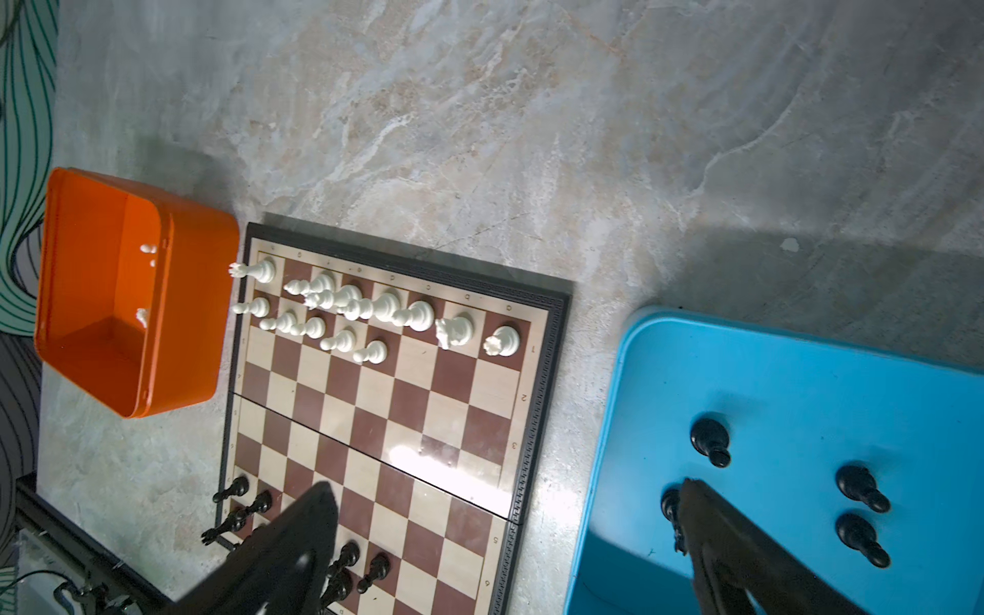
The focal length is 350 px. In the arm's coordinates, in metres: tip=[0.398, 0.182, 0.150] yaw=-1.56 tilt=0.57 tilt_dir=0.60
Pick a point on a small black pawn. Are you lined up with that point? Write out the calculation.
Small black pawn: at (856, 532)
Where the gripper would land: (574, 383)
Offset right in the picture ≈ 0.142 m
Offset up in the picture ≈ -0.060 m
Picture right, in the arm's axes = (cos(yaw), sin(yaw)) = (cos(-1.56), sin(-1.56)) = (0.011, -1.000)
Picture up, in the arm's axes = (-sin(yaw), cos(yaw)) = (1.000, 0.011)
Move = offset right × picture right + offset up × picture up = 0.142 × (0.011, -1.000) + (-0.060) × (1.000, 0.011) = (-0.058, -0.143) m
Goal = tip + move = (0.398, 0.182) + (-0.058, -0.143) = (0.340, 0.039) m
Length of the move = √((-0.058)² + (-0.143)²) = 0.154 m
Lined up (within 0.02 m)? 0.154 ≥ 0.02, so no
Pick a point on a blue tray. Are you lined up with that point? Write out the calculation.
Blue tray: at (818, 404)
Where the gripper would land: (574, 383)
Offset right in the picture ≈ 0.129 m
Offset up in the picture ≈ -0.001 m
Picture right, in the arm's axes = (cos(yaw), sin(yaw)) = (cos(-1.56), sin(-1.56)) = (0.011, -1.000)
Picture up, in the arm's axes = (-sin(yaw), cos(yaw)) = (1.000, 0.011)
Move = offset right × picture right + offset up × picture up = 0.129 × (0.011, -1.000) + (-0.001) × (1.000, 0.011) = (0.000, -0.129) m
Goal = tip + move = (0.398, 0.182) + (0.000, -0.129) = (0.398, 0.053) m
Length of the move = √(0.000² + (-0.129)²) = 0.129 m
Lined up (within 0.02 m)? 0.129 ≥ 0.02, so no
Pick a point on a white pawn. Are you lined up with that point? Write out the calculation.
White pawn: at (500, 344)
Where the gripper would land: (574, 383)
Offset right in the picture ≈ -0.037 m
Offset up in the picture ≈ 0.027 m
Picture right, in the arm's axes = (cos(yaw), sin(yaw)) = (cos(-1.56), sin(-1.56)) = (0.011, -1.000)
Picture up, in the arm's axes = (-sin(yaw), cos(yaw)) = (1.000, 0.011)
Move = offset right × picture right + offset up × picture up = -0.037 × (0.011, -1.000) + 0.027 × (1.000, 0.011) = (0.027, 0.037) m
Goal = tip + move = (0.398, 0.182) + (0.027, 0.037) = (0.425, 0.219) m
Length of the move = √(0.027² + 0.037²) = 0.046 m
Lined up (within 0.02 m)? 0.046 ≥ 0.02, so no
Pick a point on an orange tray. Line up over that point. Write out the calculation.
Orange tray: at (148, 370)
Where the gripper would land: (574, 383)
Offset right in the picture ≈ -0.352 m
Offset up in the picture ≈ -0.002 m
Picture right, in the arm's axes = (cos(yaw), sin(yaw)) = (cos(-1.56), sin(-1.56)) = (0.011, -1.000)
Picture up, in the arm's axes = (-sin(yaw), cos(yaw)) = (1.000, 0.011)
Move = offset right × picture right + offset up × picture up = -0.352 × (0.011, -1.000) + (-0.002) × (1.000, 0.011) = (-0.006, 0.352) m
Goal = tip + move = (0.398, 0.182) + (-0.006, 0.352) = (0.392, 0.534) m
Length of the move = √((-0.006)² + 0.352²) = 0.352 m
Lined up to begin with (within 0.02 m)? 0.352 ≥ 0.02, so no
